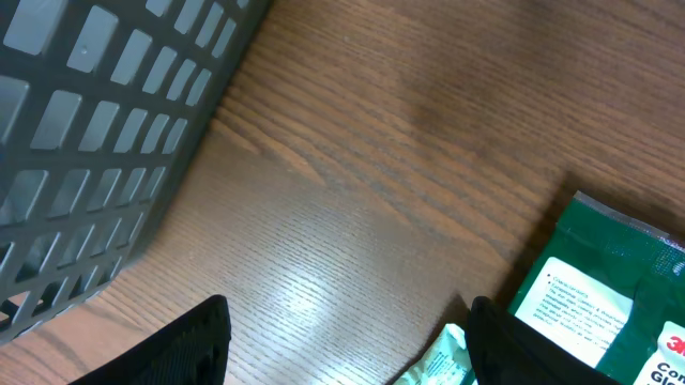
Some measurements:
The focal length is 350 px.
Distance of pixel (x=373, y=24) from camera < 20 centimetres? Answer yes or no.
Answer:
No
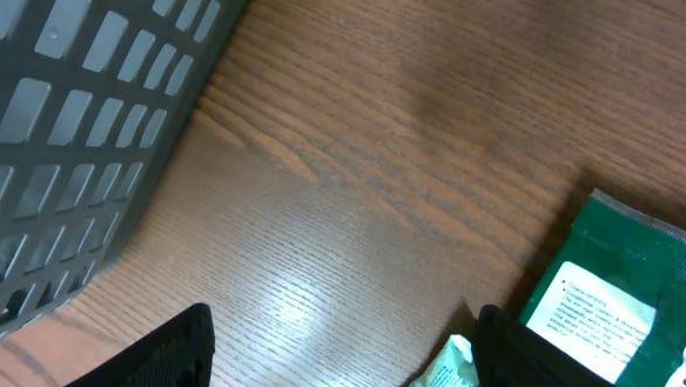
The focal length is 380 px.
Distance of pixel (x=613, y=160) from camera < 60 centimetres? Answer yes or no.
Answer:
Yes
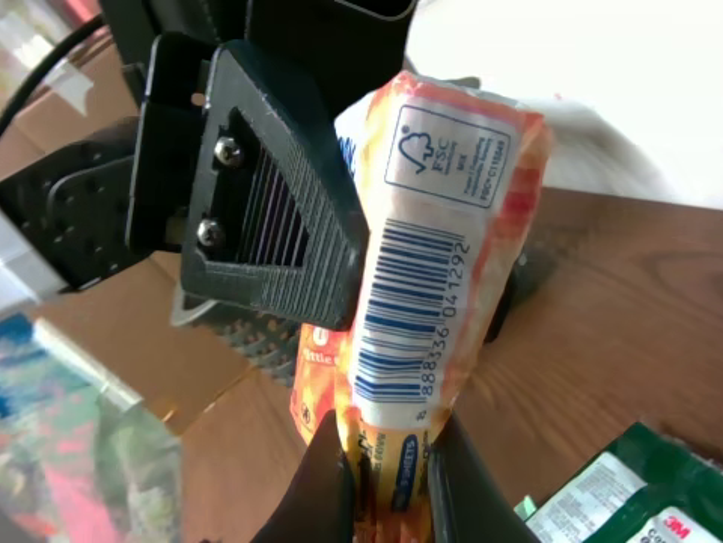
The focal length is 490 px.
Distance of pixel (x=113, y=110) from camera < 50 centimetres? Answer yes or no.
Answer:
No
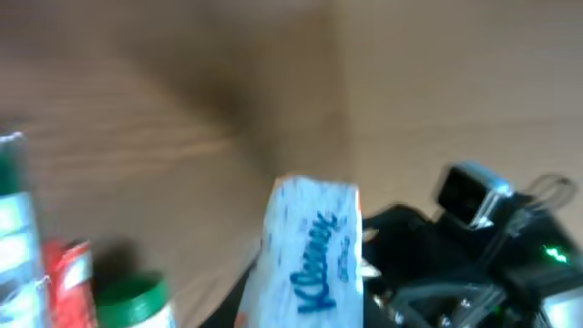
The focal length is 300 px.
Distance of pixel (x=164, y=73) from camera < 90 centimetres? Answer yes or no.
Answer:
Yes
